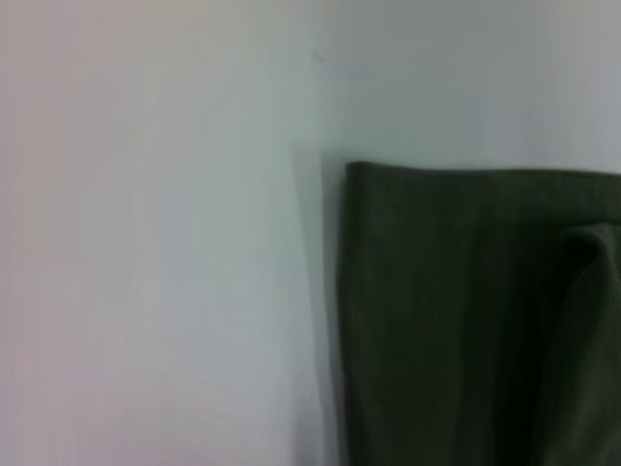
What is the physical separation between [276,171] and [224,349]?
0.054 metres

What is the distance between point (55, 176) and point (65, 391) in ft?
0.172

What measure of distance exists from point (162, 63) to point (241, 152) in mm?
32

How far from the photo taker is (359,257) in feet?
0.611

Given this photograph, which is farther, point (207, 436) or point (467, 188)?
point (467, 188)

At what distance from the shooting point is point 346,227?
185mm

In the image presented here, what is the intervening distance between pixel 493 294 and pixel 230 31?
128 mm

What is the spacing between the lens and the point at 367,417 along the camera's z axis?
0.184 metres

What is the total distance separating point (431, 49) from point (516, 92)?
0.042 metres

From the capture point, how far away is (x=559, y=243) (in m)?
0.231

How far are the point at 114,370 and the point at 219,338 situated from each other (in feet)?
0.094

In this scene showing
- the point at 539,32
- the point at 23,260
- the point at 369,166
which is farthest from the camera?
the point at 539,32

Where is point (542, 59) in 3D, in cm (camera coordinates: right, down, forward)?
(9.3, -6.9, 23.2)

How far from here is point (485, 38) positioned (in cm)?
21.9

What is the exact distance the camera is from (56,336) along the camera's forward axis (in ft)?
0.472

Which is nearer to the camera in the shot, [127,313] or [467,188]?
[127,313]

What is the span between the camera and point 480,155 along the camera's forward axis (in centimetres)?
21.4

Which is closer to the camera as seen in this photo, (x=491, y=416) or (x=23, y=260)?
(x=23, y=260)

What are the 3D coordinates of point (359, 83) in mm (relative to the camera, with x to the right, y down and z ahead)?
(18, -50, 191)

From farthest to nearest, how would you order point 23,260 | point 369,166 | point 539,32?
point 539,32
point 369,166
point 23,260

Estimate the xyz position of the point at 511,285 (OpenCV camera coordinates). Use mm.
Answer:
(77, 18, 219)

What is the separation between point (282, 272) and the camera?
174mm

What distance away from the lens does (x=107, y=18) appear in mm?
155
